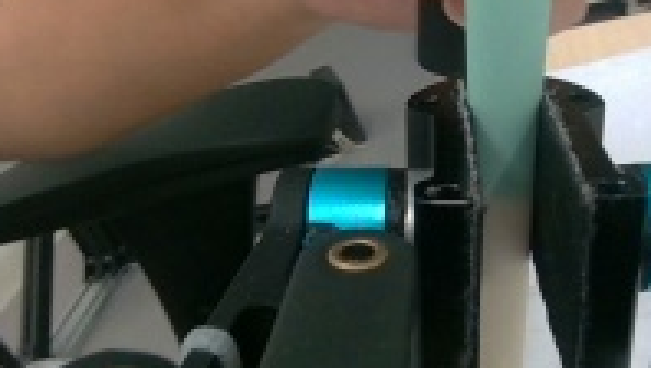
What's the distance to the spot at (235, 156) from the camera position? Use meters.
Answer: around 0.41 meters
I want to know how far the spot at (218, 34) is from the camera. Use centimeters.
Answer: around 31 centimeters
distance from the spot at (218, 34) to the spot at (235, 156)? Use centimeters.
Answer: around 11 centimeters
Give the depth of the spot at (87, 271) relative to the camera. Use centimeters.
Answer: around 163 centimeters
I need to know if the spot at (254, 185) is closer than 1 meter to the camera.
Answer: yep
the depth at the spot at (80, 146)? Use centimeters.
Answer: around 40 centimeters
